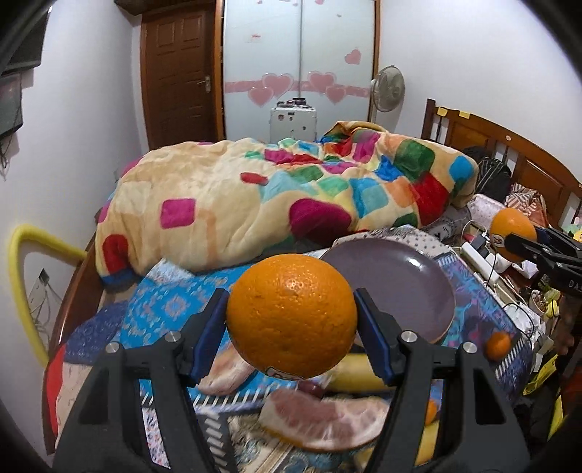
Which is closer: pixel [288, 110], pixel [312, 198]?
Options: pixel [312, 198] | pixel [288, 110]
pixel [312, 198]
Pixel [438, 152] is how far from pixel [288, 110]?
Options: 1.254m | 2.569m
1.254m
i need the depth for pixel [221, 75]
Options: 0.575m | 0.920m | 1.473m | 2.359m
1.473m
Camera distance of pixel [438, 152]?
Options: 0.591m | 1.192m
0.591m
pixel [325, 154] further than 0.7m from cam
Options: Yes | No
Yes
